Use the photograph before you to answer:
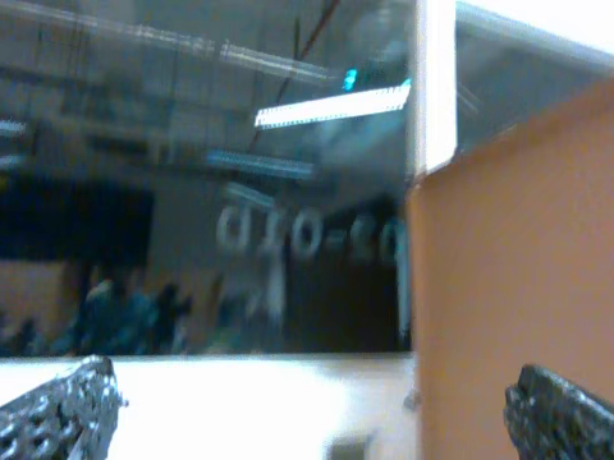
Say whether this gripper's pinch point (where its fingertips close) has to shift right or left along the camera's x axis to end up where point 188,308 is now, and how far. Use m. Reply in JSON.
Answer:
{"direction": "left", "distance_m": 0.229}

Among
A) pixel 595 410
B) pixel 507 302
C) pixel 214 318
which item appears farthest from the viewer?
pixel 214 318

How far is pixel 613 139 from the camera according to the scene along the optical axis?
521 millimetres

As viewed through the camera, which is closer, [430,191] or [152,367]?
[152,367]

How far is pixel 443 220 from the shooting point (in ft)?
2.808

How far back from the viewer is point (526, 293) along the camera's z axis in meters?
0.635

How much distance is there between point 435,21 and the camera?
1.036m

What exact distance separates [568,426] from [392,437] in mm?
873

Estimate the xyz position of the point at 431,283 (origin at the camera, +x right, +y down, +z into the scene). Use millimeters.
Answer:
(267, 113, 880)

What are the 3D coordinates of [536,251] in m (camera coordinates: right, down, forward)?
(0.352, 0.032, 0.623)

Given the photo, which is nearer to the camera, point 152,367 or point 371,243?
point 152,367

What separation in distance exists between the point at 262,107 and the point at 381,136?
0.293 m

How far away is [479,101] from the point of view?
3.475 feet

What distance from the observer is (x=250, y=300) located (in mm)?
840

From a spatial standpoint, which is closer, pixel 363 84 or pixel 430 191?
pixel 430 191

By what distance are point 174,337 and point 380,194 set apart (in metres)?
0.542

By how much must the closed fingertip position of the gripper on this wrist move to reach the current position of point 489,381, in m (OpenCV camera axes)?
(0.308, 0.223, 0.599)

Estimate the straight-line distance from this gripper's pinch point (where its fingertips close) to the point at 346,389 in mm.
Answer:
796

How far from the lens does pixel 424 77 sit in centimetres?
99.9

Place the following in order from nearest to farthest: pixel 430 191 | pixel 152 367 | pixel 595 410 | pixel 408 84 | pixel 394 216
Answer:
pixel 595 410 < pixel 152 367 < pixel 430 191 < pixel 394 216 < pixel 408 84

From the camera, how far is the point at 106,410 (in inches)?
3.60

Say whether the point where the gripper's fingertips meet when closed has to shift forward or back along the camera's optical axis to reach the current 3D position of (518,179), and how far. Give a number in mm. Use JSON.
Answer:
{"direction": "forward", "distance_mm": 573}

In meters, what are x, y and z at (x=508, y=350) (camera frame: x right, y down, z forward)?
(0.326, 0.195, 0.659)

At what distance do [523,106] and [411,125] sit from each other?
0.365 metres

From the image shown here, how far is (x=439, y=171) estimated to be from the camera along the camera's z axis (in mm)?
863

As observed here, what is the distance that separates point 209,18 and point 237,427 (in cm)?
86.1

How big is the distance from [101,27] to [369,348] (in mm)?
879
